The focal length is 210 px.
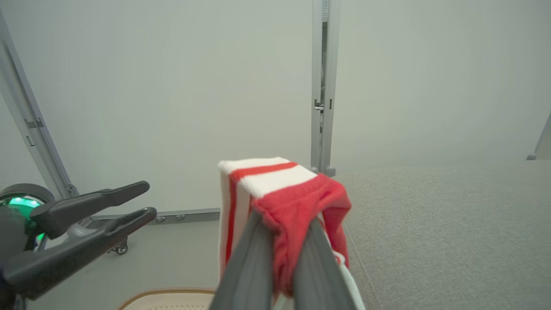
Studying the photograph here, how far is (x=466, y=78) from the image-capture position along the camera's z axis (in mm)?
716

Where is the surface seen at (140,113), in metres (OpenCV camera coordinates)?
(-0.461, -0.141, 0.717)

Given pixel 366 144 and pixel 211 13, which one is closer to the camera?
pixel 211 13

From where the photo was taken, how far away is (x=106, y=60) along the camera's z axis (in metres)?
0.65

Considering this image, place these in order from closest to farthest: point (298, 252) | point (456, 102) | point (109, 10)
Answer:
point (298, 252) < point (109, 10) < point (456, 102)

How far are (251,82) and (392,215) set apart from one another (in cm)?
55.9

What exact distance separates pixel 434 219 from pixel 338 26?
59.8cm

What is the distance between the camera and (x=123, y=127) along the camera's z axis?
2.397 feet

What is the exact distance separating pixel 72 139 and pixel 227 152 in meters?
0.56

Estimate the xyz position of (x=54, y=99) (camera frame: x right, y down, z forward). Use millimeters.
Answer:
(-744, -188, 681)

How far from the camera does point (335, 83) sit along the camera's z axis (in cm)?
71.2

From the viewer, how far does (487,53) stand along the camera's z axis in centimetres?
68.7

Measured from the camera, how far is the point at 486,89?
0.73 m

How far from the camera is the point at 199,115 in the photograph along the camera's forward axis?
0.73m

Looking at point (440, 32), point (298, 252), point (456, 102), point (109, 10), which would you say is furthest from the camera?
point (456, 102)

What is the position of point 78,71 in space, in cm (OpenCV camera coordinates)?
(-63.2, -27.1, 65.4)

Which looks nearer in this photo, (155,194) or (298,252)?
(298,252)

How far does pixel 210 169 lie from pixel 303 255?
0.79 meters

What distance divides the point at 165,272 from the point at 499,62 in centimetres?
135.7

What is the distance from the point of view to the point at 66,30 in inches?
23.96

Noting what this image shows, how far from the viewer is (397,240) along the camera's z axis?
320mm

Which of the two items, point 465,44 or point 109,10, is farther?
point 465,44

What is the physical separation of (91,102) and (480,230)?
1049 mm
